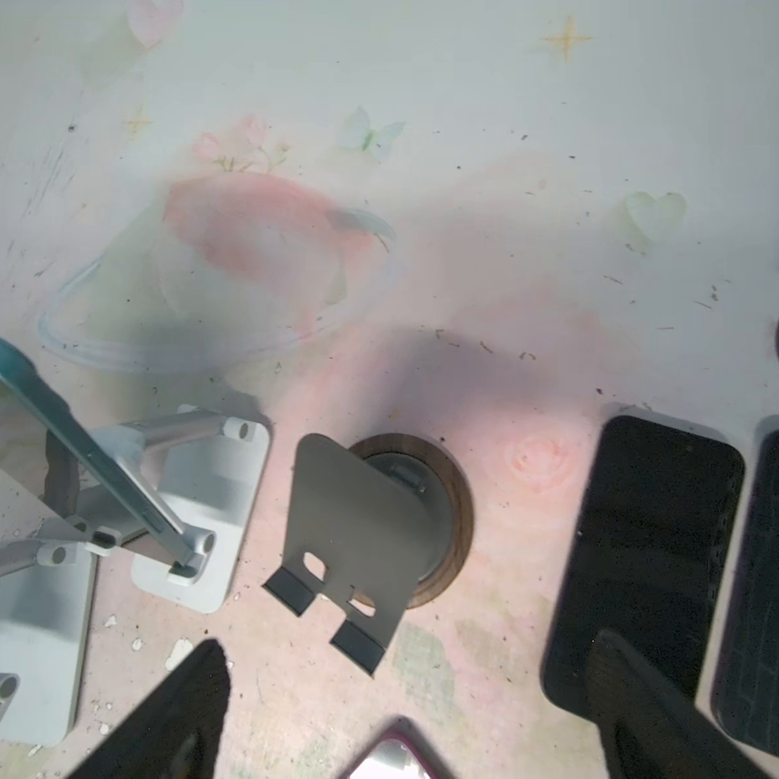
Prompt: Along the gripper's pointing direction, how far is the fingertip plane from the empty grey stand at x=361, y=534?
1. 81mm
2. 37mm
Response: 1.

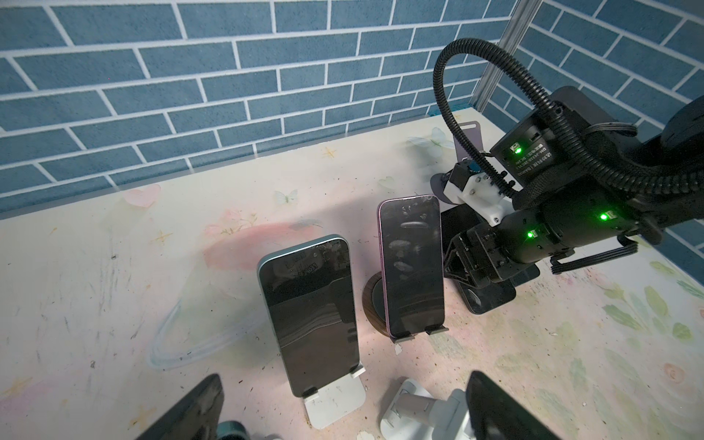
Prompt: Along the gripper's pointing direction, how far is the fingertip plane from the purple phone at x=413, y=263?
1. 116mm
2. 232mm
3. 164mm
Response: 3.

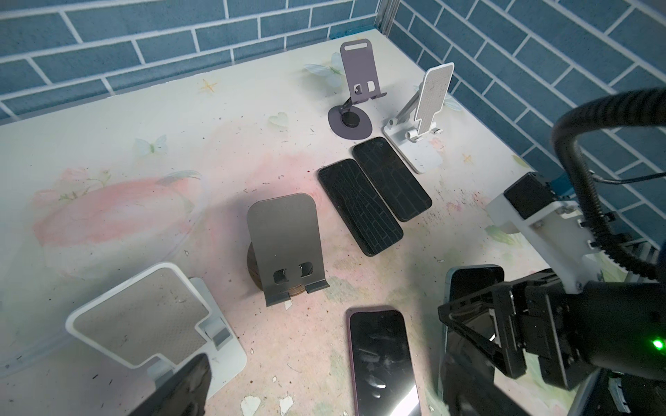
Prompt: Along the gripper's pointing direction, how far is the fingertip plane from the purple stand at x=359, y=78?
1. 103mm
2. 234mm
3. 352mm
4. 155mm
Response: 3.

